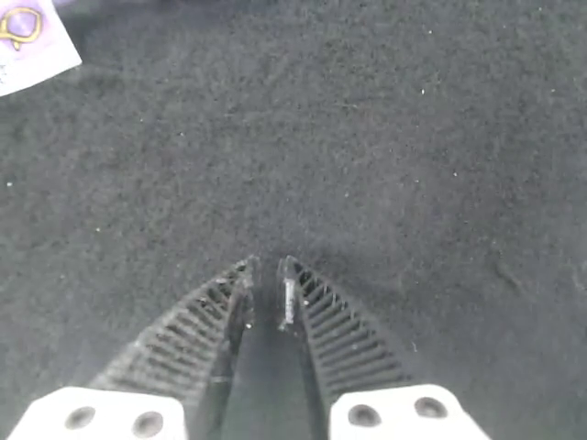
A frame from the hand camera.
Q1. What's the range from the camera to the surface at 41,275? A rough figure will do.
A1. 145 mm.

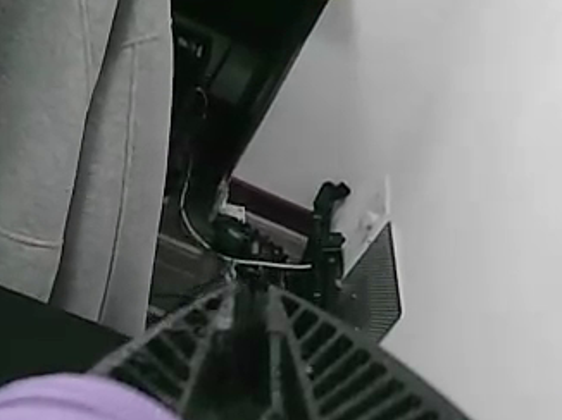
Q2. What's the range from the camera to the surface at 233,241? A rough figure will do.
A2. 1797 mm.

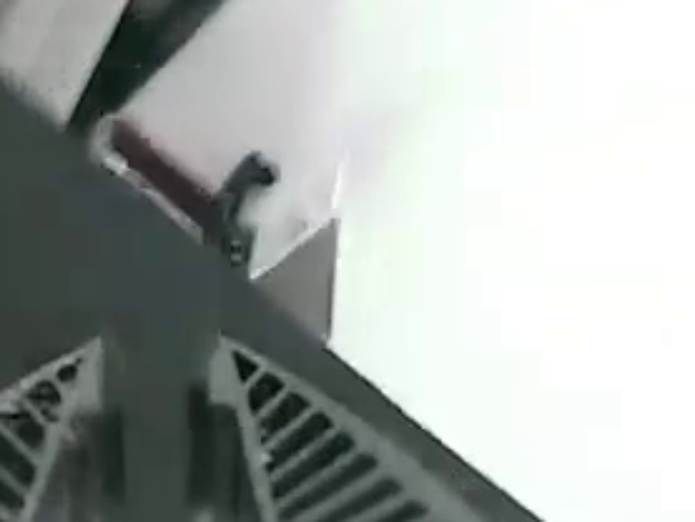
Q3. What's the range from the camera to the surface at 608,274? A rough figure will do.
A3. 1024 mm.

